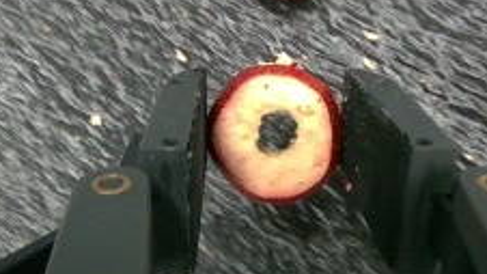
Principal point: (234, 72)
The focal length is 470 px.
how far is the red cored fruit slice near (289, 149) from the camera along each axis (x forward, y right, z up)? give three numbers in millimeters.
(86, 10, -14)
